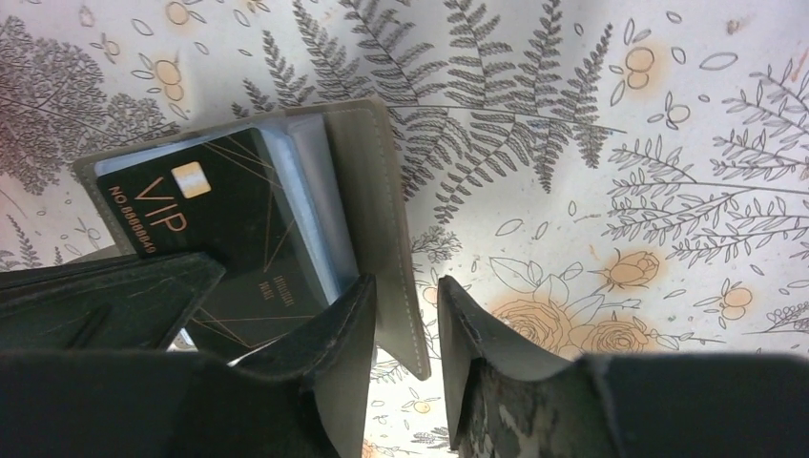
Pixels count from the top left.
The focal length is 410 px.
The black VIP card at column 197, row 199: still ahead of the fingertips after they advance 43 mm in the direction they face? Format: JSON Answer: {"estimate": false}
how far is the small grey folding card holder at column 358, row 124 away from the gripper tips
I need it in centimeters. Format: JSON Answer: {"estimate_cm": 5.8}
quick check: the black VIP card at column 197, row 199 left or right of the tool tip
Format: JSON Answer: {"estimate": "left"}
